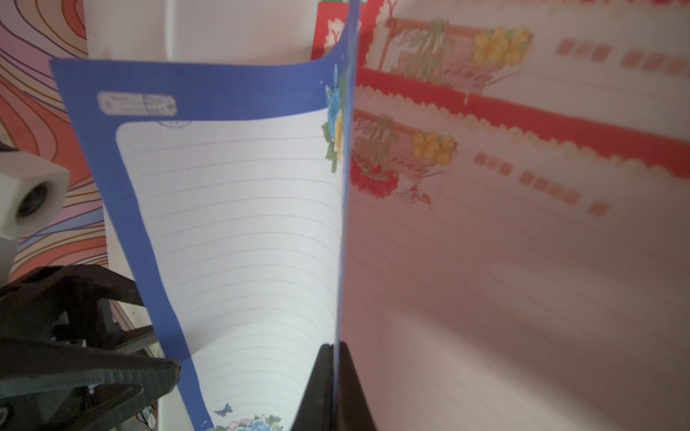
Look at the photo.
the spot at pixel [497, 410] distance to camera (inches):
4.2
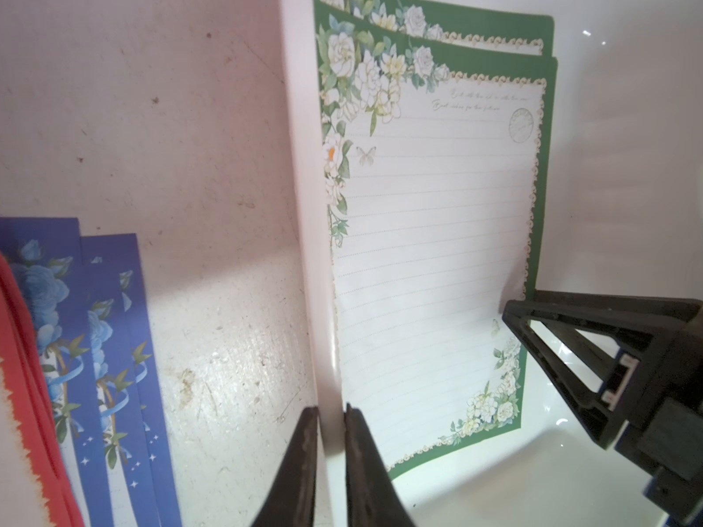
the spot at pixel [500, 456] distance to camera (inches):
9.8
